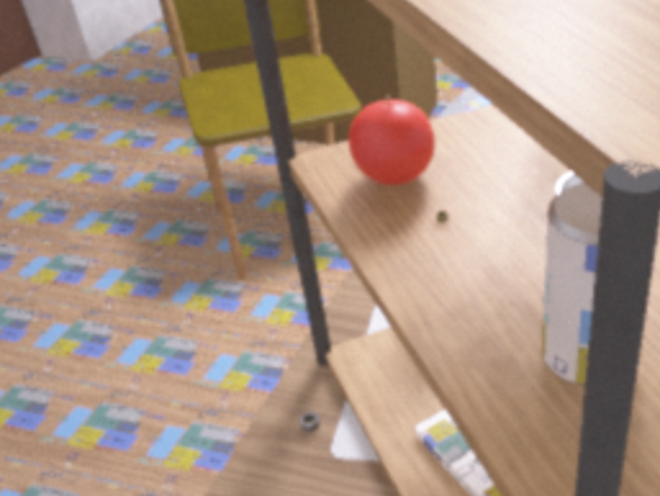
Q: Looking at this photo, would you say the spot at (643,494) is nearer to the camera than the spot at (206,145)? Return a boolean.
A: true
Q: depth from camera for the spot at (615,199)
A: 240mm
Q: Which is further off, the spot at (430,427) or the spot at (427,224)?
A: the spot at (430,427)
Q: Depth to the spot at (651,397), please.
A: 489mm
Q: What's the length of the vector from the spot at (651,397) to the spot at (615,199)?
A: 298mm
